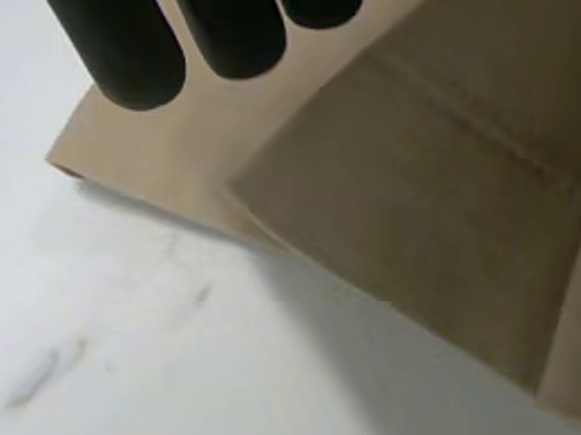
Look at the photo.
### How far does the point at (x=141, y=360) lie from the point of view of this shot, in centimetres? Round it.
21 cm.

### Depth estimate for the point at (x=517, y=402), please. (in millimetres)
151 mm.

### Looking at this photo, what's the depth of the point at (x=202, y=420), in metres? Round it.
0.19 m.

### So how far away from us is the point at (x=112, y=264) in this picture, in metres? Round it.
0.24 m.

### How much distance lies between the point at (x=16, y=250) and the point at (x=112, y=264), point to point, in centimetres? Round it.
5 cm.

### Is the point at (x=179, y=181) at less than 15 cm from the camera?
No.

